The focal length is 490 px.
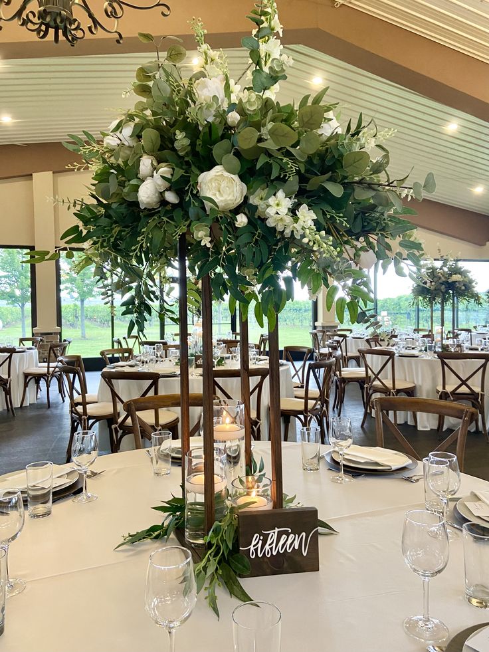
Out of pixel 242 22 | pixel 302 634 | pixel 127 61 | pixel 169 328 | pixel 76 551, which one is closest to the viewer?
pixel 302 634

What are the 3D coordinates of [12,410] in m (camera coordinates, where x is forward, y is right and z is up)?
(6.57, -3.10, -1.13)

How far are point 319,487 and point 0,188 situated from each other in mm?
10418

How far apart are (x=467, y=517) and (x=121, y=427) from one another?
307cm

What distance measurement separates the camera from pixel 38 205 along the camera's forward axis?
33.0ft

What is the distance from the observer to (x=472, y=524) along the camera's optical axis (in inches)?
39.9

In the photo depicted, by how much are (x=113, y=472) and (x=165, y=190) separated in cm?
116

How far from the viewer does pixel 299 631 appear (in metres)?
0.92

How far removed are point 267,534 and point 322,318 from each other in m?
11.7

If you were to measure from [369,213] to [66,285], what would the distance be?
10.6 m

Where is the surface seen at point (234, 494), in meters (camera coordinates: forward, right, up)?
(1.16, -0.02, -0.40)

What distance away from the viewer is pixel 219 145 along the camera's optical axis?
981mm

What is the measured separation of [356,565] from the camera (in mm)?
1153

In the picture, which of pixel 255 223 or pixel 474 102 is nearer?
pixel 255 223

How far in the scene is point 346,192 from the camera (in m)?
1.06

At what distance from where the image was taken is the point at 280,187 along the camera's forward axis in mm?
978

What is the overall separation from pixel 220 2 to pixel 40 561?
5370 mm

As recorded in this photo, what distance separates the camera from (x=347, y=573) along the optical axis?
1.12 meters

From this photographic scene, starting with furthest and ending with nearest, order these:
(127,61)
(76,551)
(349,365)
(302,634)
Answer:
1. (349,365)
2. (127,61)
3. (76,551)
4. (302,634)

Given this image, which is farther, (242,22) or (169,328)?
(169,328)

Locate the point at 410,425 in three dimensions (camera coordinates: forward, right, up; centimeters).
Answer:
(584, 197, -119)

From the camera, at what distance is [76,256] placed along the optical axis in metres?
1.29
